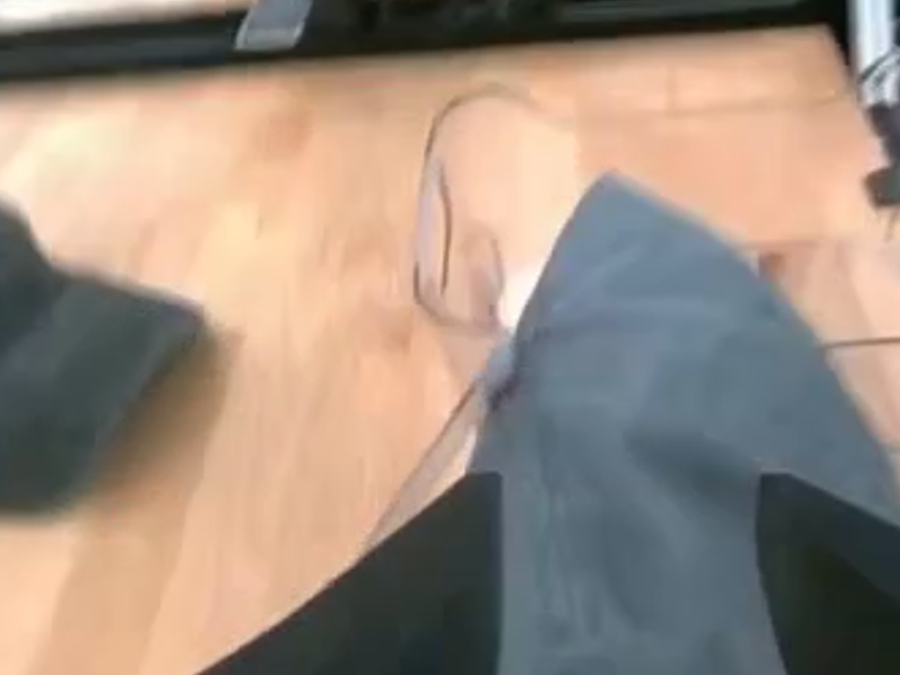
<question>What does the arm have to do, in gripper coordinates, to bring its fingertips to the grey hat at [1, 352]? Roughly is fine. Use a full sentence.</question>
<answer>The gripper should go 11 inches left, 4 inches down and 12 inches forward.</answer>
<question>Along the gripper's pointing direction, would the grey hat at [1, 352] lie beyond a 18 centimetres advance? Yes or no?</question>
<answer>Yes.</answer>
